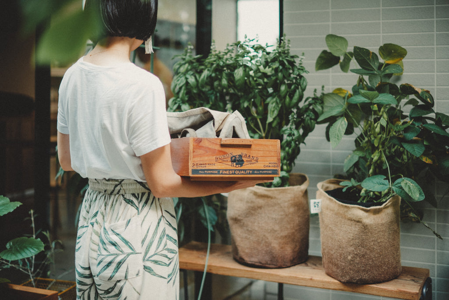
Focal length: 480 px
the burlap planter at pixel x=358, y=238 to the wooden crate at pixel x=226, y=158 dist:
0.8 meters.
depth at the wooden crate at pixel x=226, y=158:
1.5 meters.
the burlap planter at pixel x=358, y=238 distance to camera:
2.0 meters.
